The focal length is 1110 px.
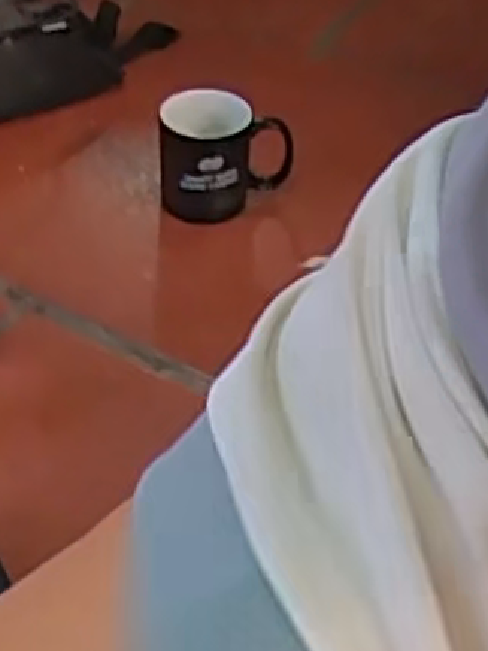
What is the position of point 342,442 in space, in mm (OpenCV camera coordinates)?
(15, 18, 176)

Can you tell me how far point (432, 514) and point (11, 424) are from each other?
2.233 feet

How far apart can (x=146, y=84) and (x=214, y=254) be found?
0.255 metres

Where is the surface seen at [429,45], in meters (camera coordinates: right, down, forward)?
(0.211, -0.319, 1.252)

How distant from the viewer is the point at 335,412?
0.590ft

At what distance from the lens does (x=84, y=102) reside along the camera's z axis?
1109 mm

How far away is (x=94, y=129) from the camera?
3.519 ft

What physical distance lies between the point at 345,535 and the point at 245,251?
811mm

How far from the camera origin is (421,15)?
1.294 metres

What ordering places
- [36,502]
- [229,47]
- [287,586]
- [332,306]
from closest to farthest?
1. [287,586]
2. [332,306]
3. [36,502]
4. [229,47]

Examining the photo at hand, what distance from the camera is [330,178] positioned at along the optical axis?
3.360ft

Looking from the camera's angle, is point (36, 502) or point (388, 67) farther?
point (388, 67)

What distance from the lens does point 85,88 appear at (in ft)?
3.704

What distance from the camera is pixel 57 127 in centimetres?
106.4

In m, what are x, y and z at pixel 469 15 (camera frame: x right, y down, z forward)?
(0.265, -0.364, 1.292)

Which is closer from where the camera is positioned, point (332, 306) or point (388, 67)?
point (332, 306)

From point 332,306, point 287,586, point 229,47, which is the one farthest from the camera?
point 229,47

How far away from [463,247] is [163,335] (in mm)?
720

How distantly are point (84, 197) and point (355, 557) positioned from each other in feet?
2.850

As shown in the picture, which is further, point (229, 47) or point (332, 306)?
point (229, 47)

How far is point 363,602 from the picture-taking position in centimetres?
16.4

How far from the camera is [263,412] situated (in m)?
0.189

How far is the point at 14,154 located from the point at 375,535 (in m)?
0.918
